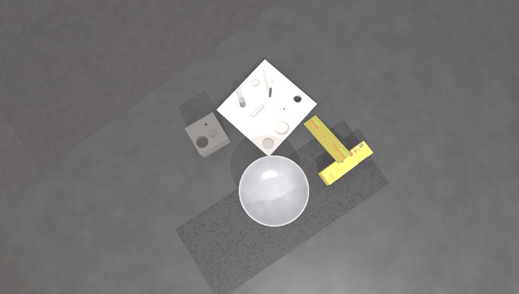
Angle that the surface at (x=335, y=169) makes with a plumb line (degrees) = 90
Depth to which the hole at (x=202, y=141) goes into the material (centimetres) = 2.9
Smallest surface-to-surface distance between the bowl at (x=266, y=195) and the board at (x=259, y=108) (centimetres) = 2.5
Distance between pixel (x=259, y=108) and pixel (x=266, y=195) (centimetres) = 23.0
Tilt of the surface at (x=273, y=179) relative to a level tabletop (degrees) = 4
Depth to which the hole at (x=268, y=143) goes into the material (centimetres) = 0.8
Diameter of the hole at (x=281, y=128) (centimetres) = 3.7
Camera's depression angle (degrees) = 81
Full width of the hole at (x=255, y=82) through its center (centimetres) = 2.1
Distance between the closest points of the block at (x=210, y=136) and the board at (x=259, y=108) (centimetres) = 1.6
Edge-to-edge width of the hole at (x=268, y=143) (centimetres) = 3.0
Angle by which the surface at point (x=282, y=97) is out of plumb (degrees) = 90
